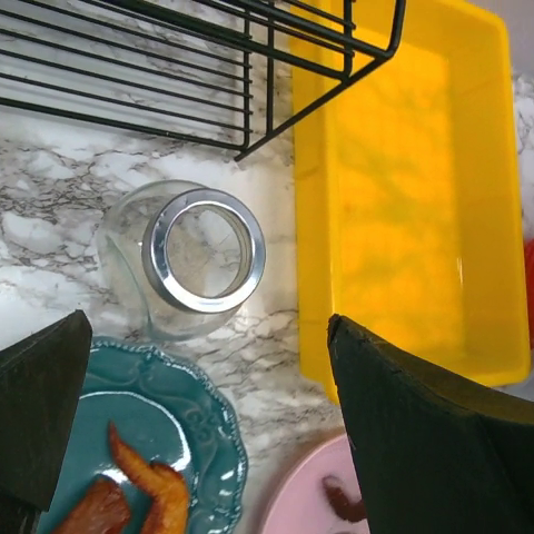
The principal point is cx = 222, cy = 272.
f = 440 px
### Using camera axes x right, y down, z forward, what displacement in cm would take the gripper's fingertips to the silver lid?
(0.9, -5.5, 9.4)

